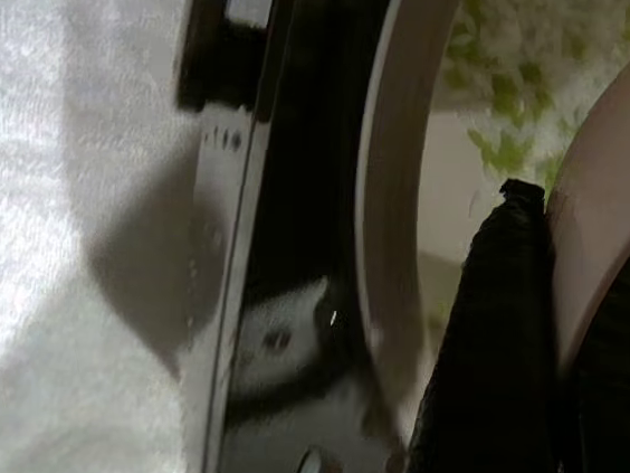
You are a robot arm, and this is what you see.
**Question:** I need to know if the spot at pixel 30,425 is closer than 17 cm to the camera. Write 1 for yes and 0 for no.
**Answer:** 0

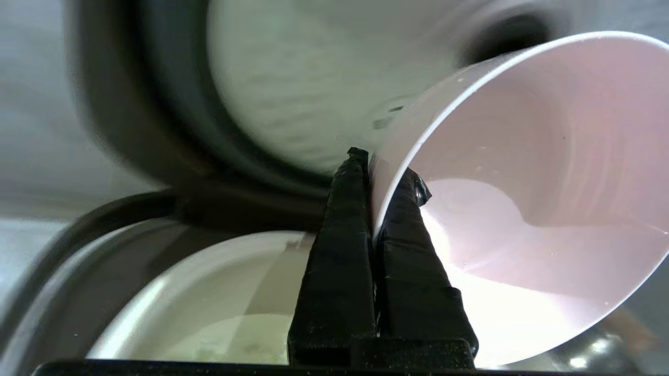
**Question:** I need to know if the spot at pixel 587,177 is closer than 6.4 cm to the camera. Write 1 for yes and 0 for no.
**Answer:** 0

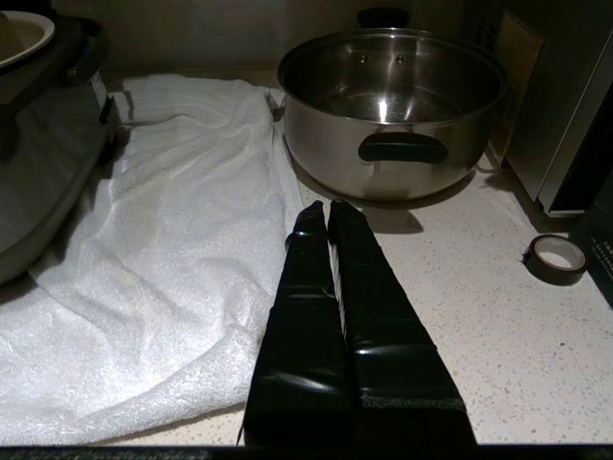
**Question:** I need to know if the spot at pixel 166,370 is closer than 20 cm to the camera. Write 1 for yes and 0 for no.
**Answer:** 0

